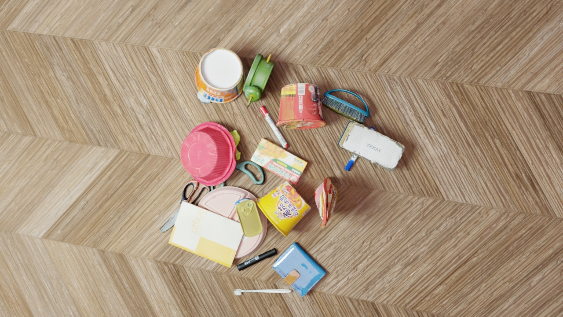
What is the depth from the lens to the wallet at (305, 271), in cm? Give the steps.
Edges: (282, 253), (315, 285)
Physical size across the line of sight ≈ 13.5 cm
Size in the image = √((315 − 282)² + (285 − 253)²) = 46 px
Focal length ≈ 400 px
Depth = focal length × physical size ÷ size in the image = 400 × 13.5 ÷ 46 = 117.4 cm
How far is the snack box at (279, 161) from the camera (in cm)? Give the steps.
Edges: (256, 148), (302, 174)
Physical size across the line of sight ≈ 15.6 cm
Size in the image = √((302 − 256)² + (174 − 148)²) = 53 px
Depth = focal length × physical size ÷ size in the image = 400 × 15.6 ÷ 53 = 117.7 cm
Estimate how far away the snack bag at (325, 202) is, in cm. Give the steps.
Edges: (329, 177), (322, 227)
Physical size across the line of sight ≈ 13.6 cm
Size in the image = √((329 − 322)² + (227 − 177)²) = 50 px
Depth = focal length × physical size ÷ size in the image = 400 × 13.6 ÷ 50 = 108.8 cm
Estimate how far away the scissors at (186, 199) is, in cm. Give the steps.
Edges: (161, 232), (210, 186)
Physical size across the line of sight ≈ 21.3 cm
Size in the image = √((210 − 161)² + (232 − 186)²) = 67 px
Depth = focal length × physical size ÷ size in the image = 400 × 21.3 ÷ 67 = 127.2 cm
